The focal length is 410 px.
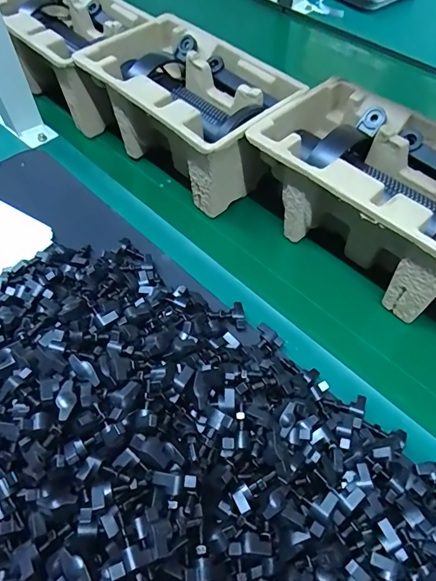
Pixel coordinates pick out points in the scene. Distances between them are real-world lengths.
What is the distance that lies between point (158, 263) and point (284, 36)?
0.62 meters

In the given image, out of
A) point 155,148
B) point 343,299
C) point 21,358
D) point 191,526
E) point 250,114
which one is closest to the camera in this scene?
point 191,526

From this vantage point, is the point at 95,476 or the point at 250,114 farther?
the point at 250,114

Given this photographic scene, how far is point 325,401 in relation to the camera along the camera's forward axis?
32.8 centimetres

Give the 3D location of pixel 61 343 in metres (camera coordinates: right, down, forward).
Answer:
(-0.111, 0.037, 0.291)

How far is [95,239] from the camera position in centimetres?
42.8

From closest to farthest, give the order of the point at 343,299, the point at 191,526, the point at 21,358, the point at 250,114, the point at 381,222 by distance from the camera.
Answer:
1. the point at 191,526
2. the point at 21,358
3. the point at 381,222
4. the point at 250,114
5. the point at 343,299

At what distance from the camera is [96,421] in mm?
254

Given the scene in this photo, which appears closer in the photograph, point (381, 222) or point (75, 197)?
point (381, 222)

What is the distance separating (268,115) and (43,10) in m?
0.36

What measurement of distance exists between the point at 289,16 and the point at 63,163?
0.53m

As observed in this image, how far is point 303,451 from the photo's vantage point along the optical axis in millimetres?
282

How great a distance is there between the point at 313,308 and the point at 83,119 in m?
0.37

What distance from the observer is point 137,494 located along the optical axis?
0.25m

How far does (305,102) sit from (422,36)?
642 millimetres

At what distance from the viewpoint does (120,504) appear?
247 mm

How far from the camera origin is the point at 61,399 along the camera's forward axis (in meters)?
0.26

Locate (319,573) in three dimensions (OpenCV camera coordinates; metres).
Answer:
(0.060, 0.168, 0.244)

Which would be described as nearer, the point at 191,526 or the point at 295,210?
the point at 191,526

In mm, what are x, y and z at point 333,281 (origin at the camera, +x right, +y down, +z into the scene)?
(124, -10, 443)

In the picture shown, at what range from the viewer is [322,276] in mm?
446

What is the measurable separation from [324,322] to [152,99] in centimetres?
29.0

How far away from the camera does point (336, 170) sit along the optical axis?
351 mm
